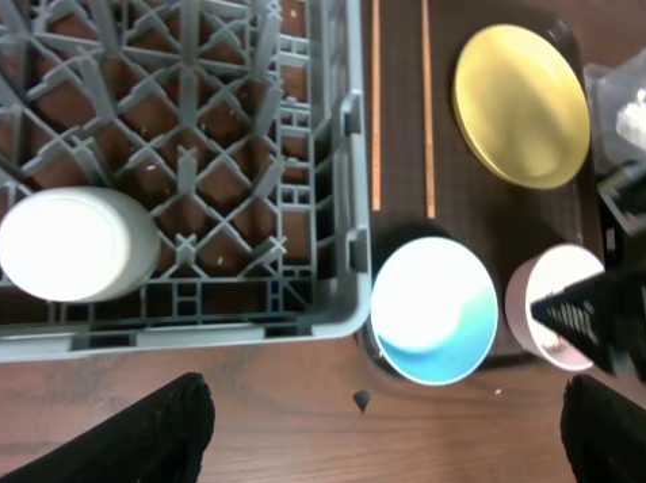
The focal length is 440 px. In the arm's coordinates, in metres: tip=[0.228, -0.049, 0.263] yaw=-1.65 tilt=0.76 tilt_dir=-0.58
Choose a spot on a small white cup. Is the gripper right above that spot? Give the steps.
Small white cup: at (77, 244)
Going straight down, the gripper lands at: (231, 347)
Offset right in the image ≈ -0.091 m
Offset up in the image ≈ 0.056 m
Image right, in the arm's axes = (cos(yaw), sin(yaw)) = (cos(-1.65), sin(-1.65)) = (-0.079, -0.997)
Image up, in the arm's axes = (-sin(yaw), cos(yaw)) = (0.997, -0.079)
Move = offset right × image right + offset up × image up = -0.091 × (-0.079, -0.997) + 0.056 × (0.997, -0.079) = (0.063, 0.086) m
Goal = tip + move = (0.228, -0.049) + (0.063, 0.086) = (0.291, 0.037) m
Length of the move = √(0.063² + 0.086²) = 0.107 m
Lined up (within 0.02 m)? 0.107 ≥ 0.02, so no
